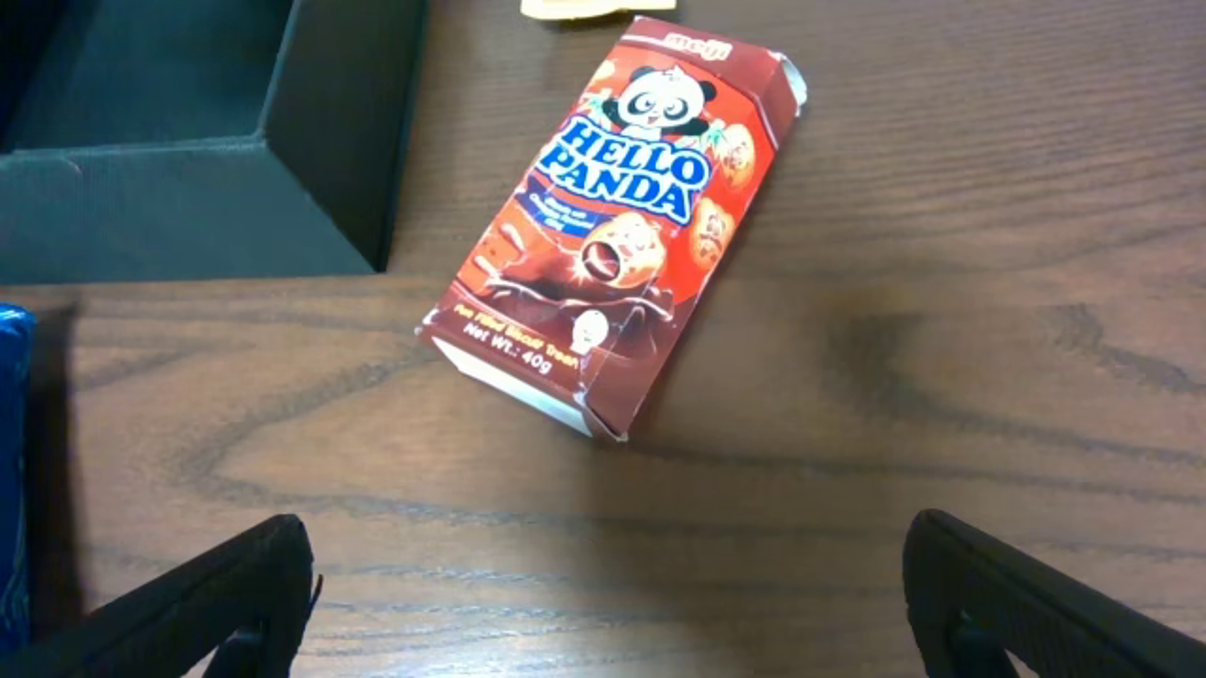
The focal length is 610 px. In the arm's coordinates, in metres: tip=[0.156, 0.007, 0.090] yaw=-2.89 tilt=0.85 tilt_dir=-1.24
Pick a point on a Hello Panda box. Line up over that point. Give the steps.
Hello Panda box: at (554, 321)
Where the gripper would land: (626, 584)
Offset right in the image ~ -0.018 m
Offset up in the image ~ 0.069 m
Image right, in the arm's axes = (cos(yaw), sin(yaw)) = (cos(-2.89), sin(-2.89)) = (-0.969, -0.249)
Image up, in the arm's axes = (-sin(yaw), cos(yaw)) = (0.249, -0.969)
Move = offset right * image right + offset up * image up = -0.018 * (-0.969, -0.249) + 0.069 * (0.249, -0.969) = (0.035, -0.062) m
New position = tip + move = (0.156, 0.007) + (0.035, -0.062) = (0.191, -0.055) m
Length of the move = sqrt(0.035**2 + (-0.062)**2) = 0.071 m
Lined up before the move (within 0.02 m)? 0.071 >= 0.02, so no
